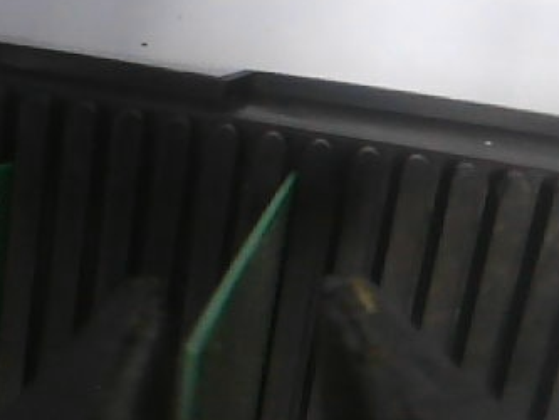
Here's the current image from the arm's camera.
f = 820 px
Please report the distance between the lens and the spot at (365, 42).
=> 19.2cm.
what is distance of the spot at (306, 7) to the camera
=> 19.1cm.
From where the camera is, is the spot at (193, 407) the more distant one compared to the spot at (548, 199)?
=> Nope.
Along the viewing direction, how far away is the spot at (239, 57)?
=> 19.4cm.
